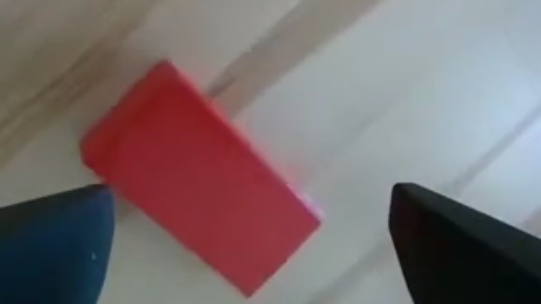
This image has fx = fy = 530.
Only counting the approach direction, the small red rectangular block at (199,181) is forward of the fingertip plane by 1.0 inches.
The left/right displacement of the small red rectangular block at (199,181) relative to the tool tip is 0.4 inches to the left.
